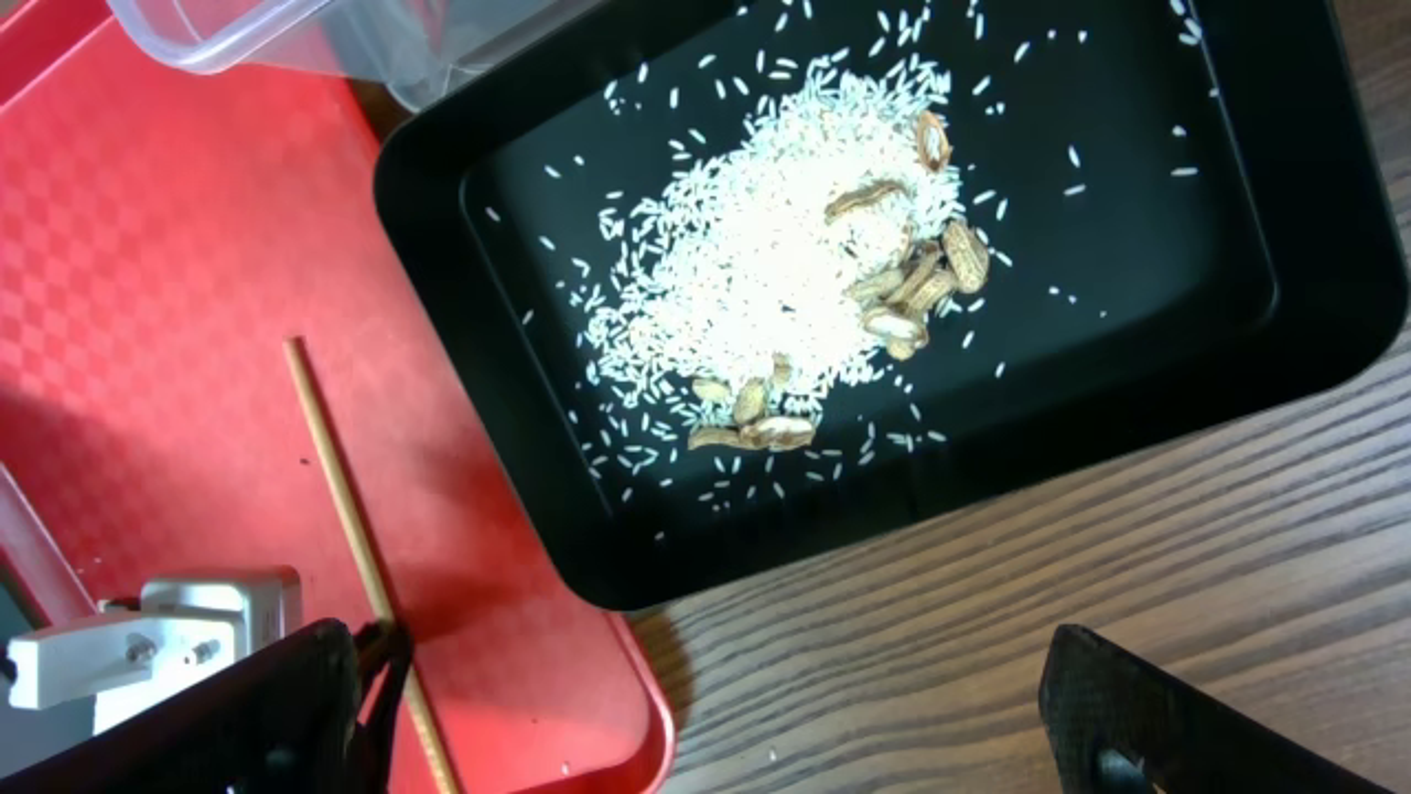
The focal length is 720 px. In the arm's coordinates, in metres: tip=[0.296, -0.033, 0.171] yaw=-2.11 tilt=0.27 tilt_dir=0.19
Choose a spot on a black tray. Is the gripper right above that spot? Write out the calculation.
Black tray: pixel (1226, 267)
Going straight down, the gripper lands at: (788, 381)
Gap right in the picture ≈ 0.141 m
Gap up in the picture ≈ 0.043 m
Picture right, in the arm's axes = (cos(yaw), sin(yaw)) = (cos(-2.11), sin(-2.11)) = (-0.513, -0.858)
Picture up, in the arm's axes = (-sin(yaw), cos(yaw)) = (0.858, -0.513)
Move = gap right × picture right + gap up × picture up = 0.141 × (-0.513, -0.858) + 0.043 × (0.858, -0.513) = (-0.035, -0.143) m
Goal = tip + move = (0.296, -0.033) + (-0.035, -0.143) = (0.261, -0.176) m
Length of the move = √((-0.035)² + (-0.143)²) = 0.147 m
Lined up (within 0.02 m)? 0.147 ≥ 0.02, so no
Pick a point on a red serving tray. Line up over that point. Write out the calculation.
Red serving tray: pixel (192, 245)
Going straight down, the gripper lands at: (788, 381)
Gap right in the picture ≈ -0.257 m
Gap up in the picture ≈ 0.048 m
Picture right, in the arm's axes = (cos(yaw), sin(yaw)) = (cos(-2.11), sin(-2.11)) = (-0.513, -0.858)
Picture up, in the arm's axes = (-sin(yaw), cos(yaw)) = (0.858, -0.513)
Move = gap right × picture right + gap up × picture up = -0.257 × (-0.513, -0.858) + 0.048 × (0.858, -0.513) = (0.173, 0.196) m
Goal = tip + move = (0.296, -0.033) + (0.173, 0.196) = (0.469, 0.163) m
Length of the move = √(0.173² + 0.196²) = 0.261 m
Lined up to begin with (within 0.02 m)? 0.261 ≥ 0.02, so no
